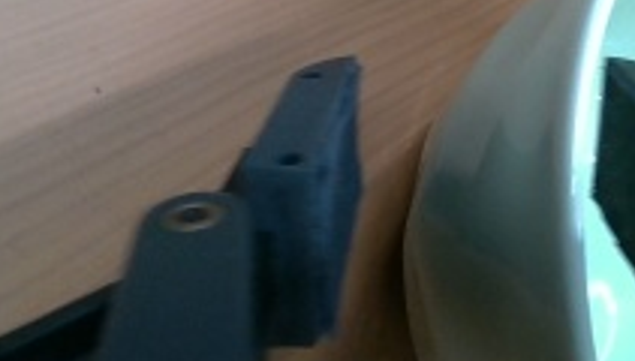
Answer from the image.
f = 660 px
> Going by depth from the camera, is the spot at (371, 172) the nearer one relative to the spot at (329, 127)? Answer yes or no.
No.
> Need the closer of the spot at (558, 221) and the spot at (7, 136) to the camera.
The spot at (558, 221).
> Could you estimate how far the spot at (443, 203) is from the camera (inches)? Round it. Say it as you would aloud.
Three inches.
